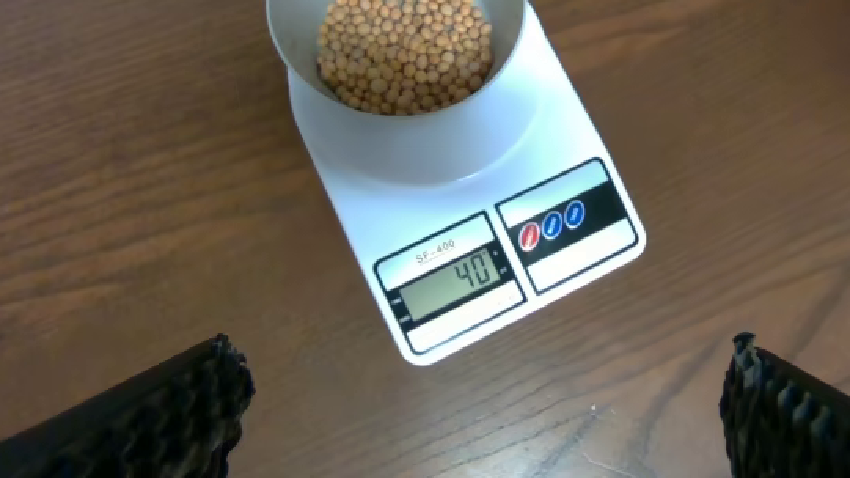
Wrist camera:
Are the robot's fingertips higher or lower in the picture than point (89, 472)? Higher
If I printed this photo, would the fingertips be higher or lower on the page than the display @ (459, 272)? Lower
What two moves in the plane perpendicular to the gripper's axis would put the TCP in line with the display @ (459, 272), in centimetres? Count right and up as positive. -1.6, -8.8
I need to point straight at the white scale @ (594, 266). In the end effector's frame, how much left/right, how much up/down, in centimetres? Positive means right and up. 6.0, -9.1
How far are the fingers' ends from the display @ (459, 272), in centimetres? 18.4
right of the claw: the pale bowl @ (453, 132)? No
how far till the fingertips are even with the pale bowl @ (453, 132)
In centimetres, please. 18.6
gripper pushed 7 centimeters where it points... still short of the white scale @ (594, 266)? Yes
